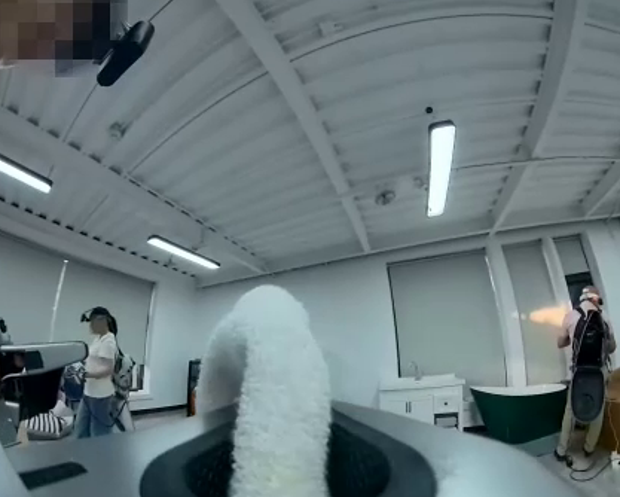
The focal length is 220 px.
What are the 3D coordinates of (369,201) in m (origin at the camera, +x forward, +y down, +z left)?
(2.838, -0.597, -0.748)

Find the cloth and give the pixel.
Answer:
(275, 442)

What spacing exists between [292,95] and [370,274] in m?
3.03

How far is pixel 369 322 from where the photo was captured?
3510mm

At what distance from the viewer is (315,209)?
9.669ft

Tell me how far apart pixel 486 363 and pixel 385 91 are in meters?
3.71

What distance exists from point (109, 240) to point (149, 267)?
1.05 metres

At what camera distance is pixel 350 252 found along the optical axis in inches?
149.02

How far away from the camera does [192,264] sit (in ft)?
14.02

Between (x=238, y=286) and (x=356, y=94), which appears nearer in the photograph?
(x=356, y=94)

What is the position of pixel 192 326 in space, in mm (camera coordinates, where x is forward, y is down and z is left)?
(4594, 1761, 2725)

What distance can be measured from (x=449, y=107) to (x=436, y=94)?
197 millimetres

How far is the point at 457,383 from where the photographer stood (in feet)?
7.32

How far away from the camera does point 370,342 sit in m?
3.36

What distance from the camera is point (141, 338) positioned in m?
3.55

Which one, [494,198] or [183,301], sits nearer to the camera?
[494,198]

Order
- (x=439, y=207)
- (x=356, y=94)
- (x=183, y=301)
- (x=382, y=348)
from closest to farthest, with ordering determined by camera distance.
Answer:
1. (x=356, y=94)
2. (x=439, y=207)
3. (x=382, y=348)
4. (x=183, y=301)

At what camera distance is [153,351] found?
3567 mm
